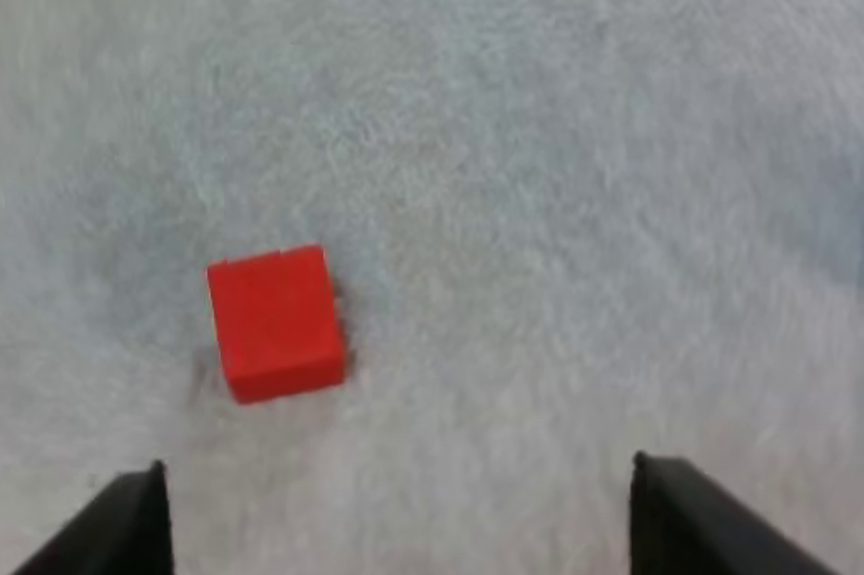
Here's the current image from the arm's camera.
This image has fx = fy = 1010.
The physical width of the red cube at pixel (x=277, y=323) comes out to 0.041 metres.
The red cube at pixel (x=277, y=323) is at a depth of 0.329 metres.
